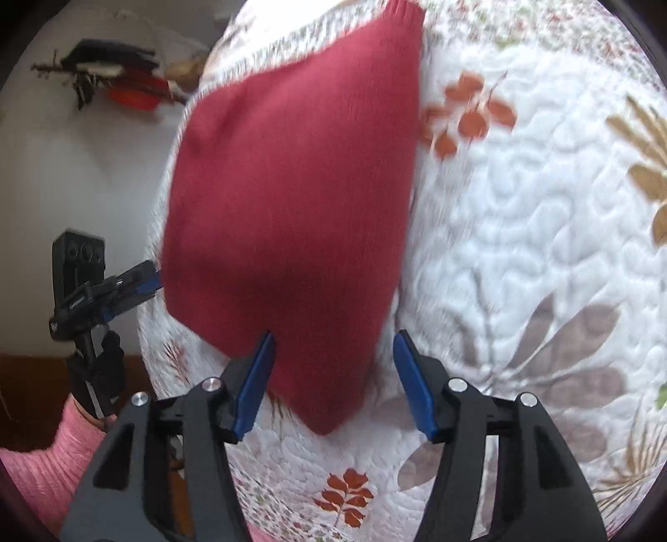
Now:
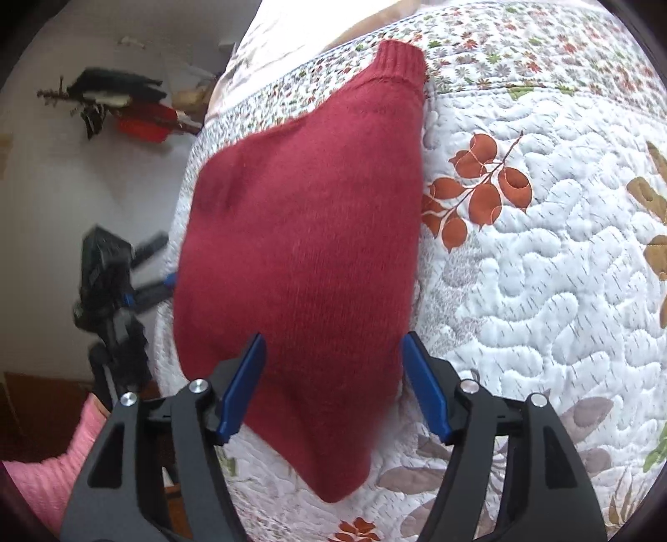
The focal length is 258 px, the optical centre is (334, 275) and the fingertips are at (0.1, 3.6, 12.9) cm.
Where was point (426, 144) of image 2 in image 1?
[420, 79]
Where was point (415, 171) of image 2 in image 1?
[413, 102]
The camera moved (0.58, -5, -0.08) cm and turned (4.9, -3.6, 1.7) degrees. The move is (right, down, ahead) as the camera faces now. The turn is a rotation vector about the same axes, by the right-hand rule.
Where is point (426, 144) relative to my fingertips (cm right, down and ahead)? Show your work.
In image 1: (420, 79)
Lens distortion: too large to triangulate
Depth ≈ 16.5 cm
Right of the camera ≈ 6.9 cm
Down from the camera ≈ -9.8 cm
From the fingertips = (right, down, depth) − fingertips = (6.9, -9.8, 16.5) − (0.1, 3.6, 12.9) = (6.8, -13.4, 3.6) cm
Is that point where the fingertips would close? no
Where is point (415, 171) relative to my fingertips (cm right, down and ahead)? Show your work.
In image 1: (413, 102)
Lens distortion: too large to triangulate
Depth ≈ 14.4 cm
Right of the camera ≈ 5.0 cm
Down from the camera ≈ -6.4 cm
From the fingertips = (right, down, depth) − fingertips = (5.0, -6.4, 14.4) − (0.1, 3.6, 12.9) = (4.9, -10.0, 1.5) cm
Is that point where the fingertips would close? no
